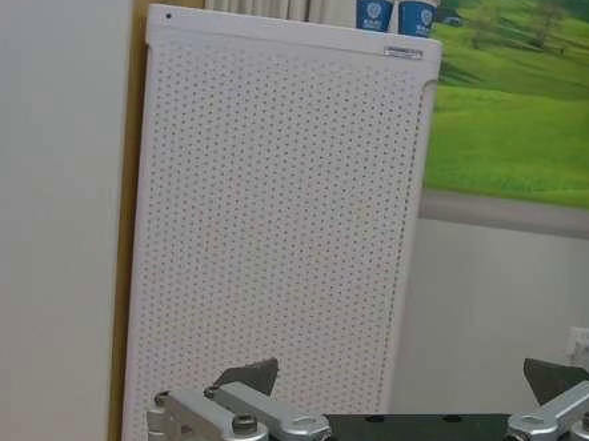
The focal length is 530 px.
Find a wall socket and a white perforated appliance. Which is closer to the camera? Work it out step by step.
Wall socket: at (581, 347), depth: about 149.5 cm
White perforated appliance: at (285, 128), depth: about 99.1 cm
Comparison: 99.1 < 149.5
Answer: white perforated appliance
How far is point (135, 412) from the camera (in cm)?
108.6
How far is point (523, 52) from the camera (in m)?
1.407
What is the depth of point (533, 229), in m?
1.477
